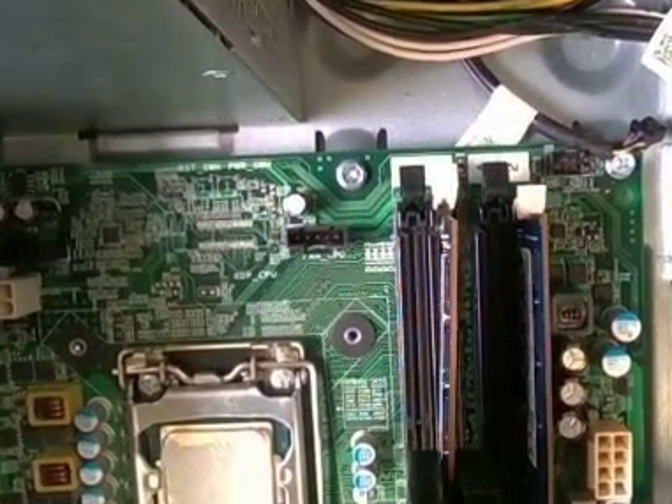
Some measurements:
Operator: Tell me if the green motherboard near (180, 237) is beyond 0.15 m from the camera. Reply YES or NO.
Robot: YES.
